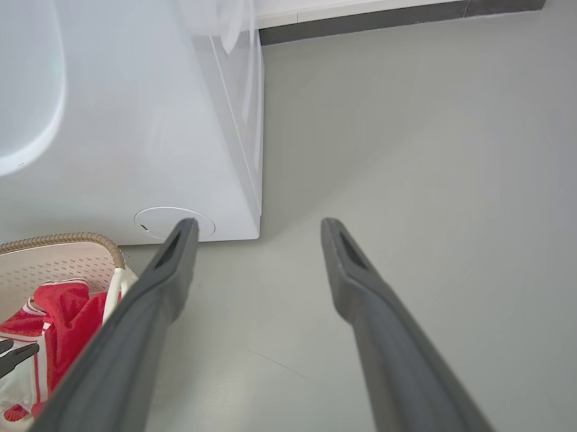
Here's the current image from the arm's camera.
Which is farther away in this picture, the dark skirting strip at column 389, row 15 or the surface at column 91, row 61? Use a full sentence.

Between the dark skirting strip at column 389, row 15 and the surface at column 91, row 61, the one lying at greater depth is the dark skirting strip at column 389, row 15.

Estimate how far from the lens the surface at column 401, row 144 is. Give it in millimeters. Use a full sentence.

Along the camera's viewing axis, the surface at column 401, row 144 is 604 millimeters out.

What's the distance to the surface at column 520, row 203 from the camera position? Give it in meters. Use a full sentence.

The camera is separated from the surface at column 520, row 203 by 0.516 meters.

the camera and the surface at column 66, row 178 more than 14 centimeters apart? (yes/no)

yes

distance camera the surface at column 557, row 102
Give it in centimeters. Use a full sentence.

The distance between the lens and the surface at column 557, row 102 is 61.8 centimeters.

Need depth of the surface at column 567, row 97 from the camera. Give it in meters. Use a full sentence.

In camera coordinates, the surface at column 567, row 97 has a depth of 0.621 meters.

